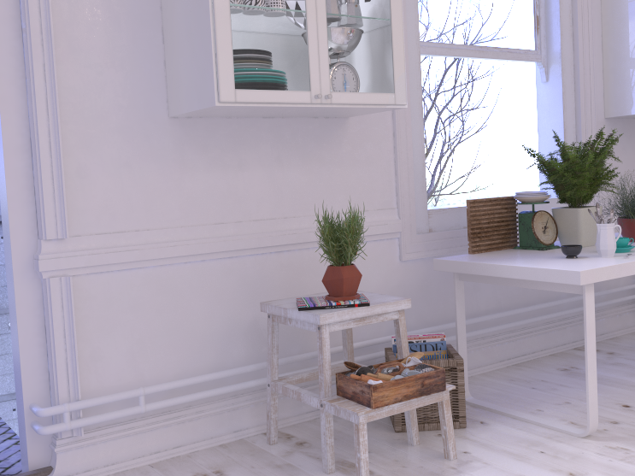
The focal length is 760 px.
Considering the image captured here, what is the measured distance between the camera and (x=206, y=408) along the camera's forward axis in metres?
2.91

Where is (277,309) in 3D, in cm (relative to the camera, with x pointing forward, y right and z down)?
(272, -14, 26)

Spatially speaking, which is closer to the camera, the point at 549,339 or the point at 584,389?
the point at 584,389

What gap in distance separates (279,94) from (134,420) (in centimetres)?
128

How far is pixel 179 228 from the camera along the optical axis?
9.27ft

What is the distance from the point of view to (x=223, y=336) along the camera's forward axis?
9.68ft

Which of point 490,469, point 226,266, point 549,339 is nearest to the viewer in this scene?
point 490,469

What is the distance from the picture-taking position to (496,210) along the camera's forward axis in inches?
131

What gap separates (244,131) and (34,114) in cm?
79

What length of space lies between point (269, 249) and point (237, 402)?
615mm

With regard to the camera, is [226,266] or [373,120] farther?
[373,120]

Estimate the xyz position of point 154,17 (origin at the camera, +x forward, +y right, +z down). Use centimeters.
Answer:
(275, -59, -80)

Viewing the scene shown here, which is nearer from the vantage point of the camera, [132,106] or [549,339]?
[132,106]

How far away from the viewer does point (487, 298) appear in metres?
3.76

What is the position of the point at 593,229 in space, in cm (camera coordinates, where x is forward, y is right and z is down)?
(329, 121, -4)

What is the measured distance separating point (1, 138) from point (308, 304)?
1165 mm

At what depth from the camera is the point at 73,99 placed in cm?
260

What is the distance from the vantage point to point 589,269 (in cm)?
259

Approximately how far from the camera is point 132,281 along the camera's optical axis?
274 centimetres

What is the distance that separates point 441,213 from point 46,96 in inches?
74.0

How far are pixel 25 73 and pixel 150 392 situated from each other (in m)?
1.18

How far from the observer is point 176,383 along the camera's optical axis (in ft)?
9.11

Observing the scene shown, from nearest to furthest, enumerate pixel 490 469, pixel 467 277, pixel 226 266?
pixel 490 469
pixel 226 266
pixel 467 277
